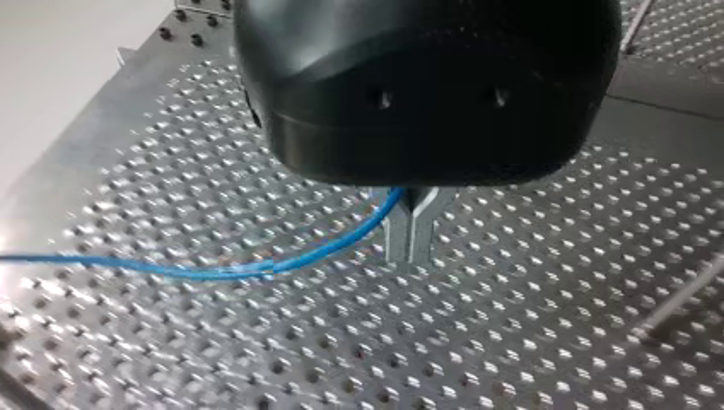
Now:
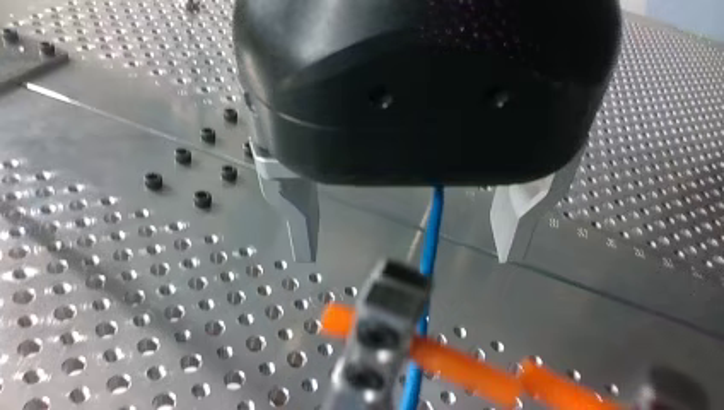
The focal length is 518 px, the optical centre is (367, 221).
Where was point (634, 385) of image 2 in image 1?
out of view
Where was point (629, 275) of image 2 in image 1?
out of view
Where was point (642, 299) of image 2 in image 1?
out of view
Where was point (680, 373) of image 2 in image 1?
out of view
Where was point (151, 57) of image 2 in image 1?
out of view
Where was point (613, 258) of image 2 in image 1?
out of view
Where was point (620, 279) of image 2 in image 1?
out of view
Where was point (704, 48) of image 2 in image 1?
out of view
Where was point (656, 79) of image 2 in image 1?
out of view
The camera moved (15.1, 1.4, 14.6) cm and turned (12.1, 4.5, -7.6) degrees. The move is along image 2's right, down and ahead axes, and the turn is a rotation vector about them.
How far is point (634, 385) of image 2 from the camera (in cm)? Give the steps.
Same point in image 1: out of view, so can't triangulate
Depth ≈ 26.7 cm
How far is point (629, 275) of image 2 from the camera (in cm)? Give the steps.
Same point in image 1: out of view, so can't triangulate
Depth ≈ 33.3 cm
